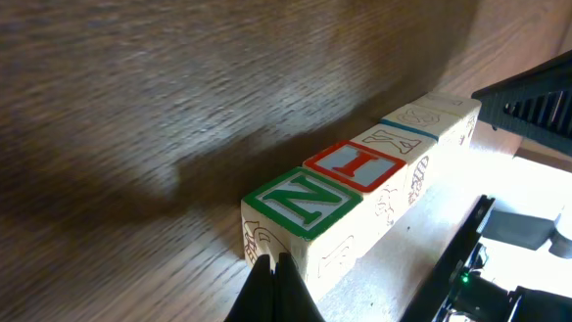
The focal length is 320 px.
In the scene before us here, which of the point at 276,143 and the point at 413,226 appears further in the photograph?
the point at 413,226

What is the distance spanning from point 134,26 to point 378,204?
93mm

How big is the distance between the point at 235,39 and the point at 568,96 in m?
0.20

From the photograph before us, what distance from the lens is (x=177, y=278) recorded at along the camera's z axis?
0.10 m

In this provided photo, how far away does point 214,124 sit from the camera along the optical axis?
87mm

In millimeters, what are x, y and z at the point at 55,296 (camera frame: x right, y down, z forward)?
(-52, 31, 70)

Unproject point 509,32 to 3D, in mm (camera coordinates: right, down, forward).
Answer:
(211, -121, 302)

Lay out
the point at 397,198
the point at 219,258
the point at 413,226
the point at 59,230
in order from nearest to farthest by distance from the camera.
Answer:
the point at 59,230
the point at 219,258
the point at 397,198
the point at 413,226

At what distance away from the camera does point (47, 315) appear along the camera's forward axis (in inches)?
2.78

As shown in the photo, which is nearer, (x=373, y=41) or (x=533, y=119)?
(x=373, y=41)

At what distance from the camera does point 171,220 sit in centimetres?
8.8

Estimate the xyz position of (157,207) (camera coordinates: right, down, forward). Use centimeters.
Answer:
(-3.4, 1.2, 8.2)

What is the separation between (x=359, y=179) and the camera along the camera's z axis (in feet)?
0.38

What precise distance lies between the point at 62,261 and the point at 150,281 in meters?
0.03

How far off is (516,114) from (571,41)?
715 millimetres

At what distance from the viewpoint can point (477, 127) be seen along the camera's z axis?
13.56 inches

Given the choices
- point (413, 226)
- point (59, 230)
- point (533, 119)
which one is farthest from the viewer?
point (413, 226)

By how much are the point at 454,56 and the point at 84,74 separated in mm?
222

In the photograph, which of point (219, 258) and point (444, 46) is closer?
point (219, 258)

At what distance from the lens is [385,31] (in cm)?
13.6

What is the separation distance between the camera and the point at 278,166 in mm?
114

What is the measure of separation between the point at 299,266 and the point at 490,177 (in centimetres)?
59.4

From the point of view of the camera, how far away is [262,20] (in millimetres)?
87
